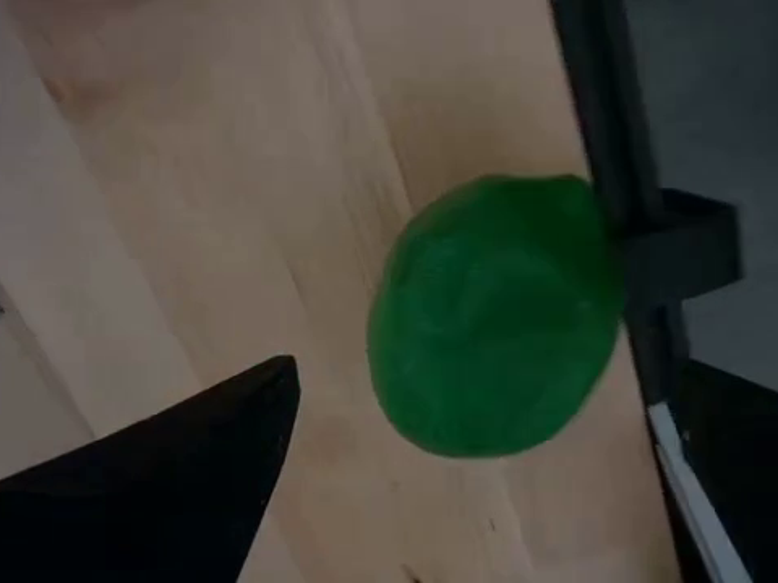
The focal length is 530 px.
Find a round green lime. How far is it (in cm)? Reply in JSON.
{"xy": [498, 302], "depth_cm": 12.4}
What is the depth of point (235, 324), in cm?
18.1
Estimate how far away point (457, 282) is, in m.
0.124
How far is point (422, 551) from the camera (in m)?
0.213
